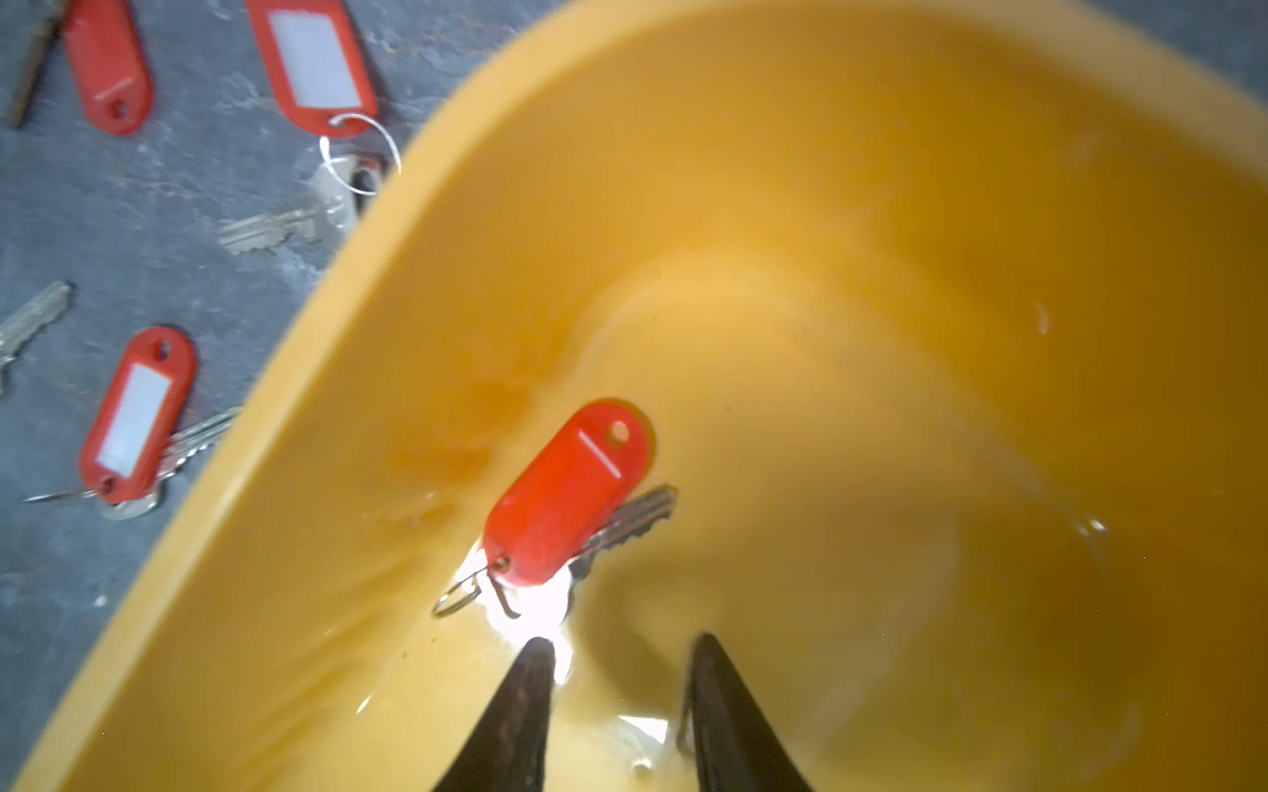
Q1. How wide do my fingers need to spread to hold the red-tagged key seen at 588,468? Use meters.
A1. Edge to edge, the red-tagged key seen at 588,468 spans 0.022m.

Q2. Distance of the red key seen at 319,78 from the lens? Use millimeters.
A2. Looking through the camera, the red key seen at 319,78 is about 112mm away.

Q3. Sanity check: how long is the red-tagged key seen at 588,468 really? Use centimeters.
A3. Measured along its longest side, the red-tagged key seen at 588,468 is about 5.1cm.

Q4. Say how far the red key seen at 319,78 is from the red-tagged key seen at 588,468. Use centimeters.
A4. The estimated distance from the red-tagged key seen at 588,468 to the red key seen at 319,78 is 11.4cm.

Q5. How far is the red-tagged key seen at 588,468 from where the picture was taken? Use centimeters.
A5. The red-tagged key seen at 588,468 appears at a camera distance of 10.6cm.

